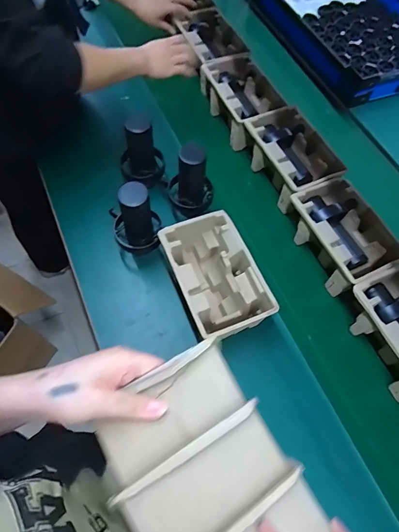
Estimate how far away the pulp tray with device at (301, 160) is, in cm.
80.9
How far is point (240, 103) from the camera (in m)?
0.85
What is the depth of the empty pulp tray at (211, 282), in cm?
65.9
